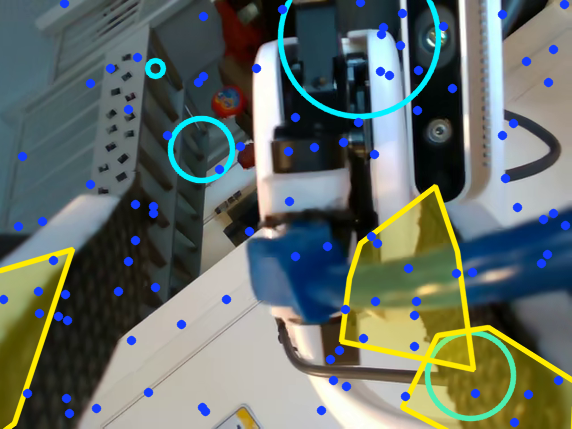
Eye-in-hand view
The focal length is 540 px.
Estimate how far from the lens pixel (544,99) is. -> About 1.46 meters
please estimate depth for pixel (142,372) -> About 1.48 meters
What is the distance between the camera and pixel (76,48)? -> About 3.70 meters
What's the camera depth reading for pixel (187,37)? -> About 3.86 meters
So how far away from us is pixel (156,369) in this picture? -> About 1.48 meters
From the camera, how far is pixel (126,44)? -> About 3.62 meters
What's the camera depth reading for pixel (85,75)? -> About 3.60 meters
